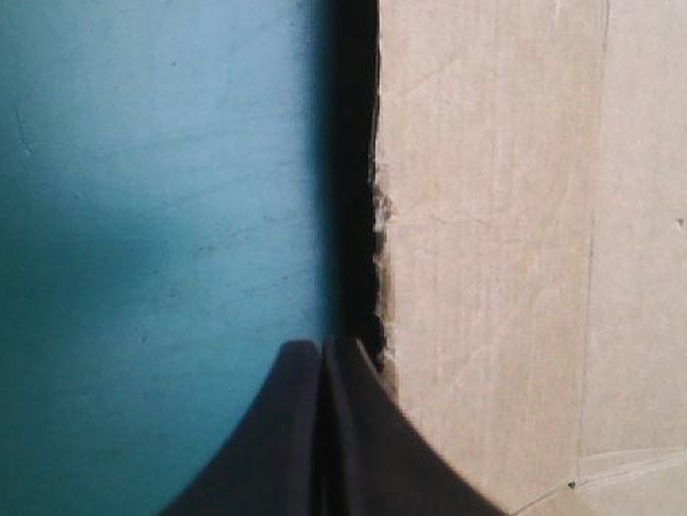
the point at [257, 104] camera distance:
18 centimeters
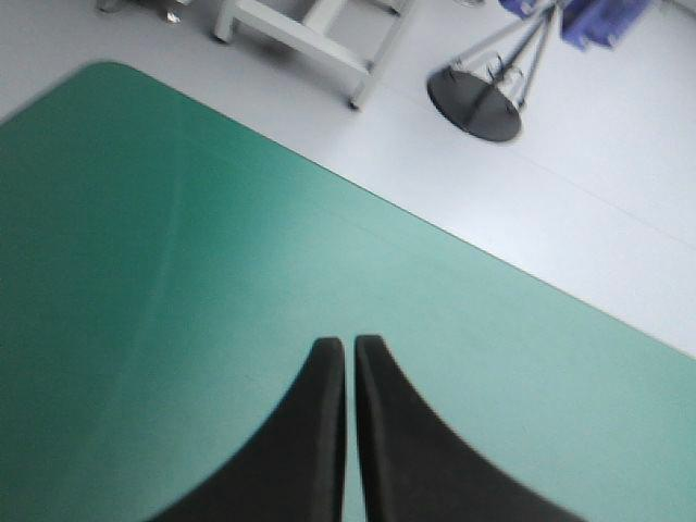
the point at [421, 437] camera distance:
8 centimeters
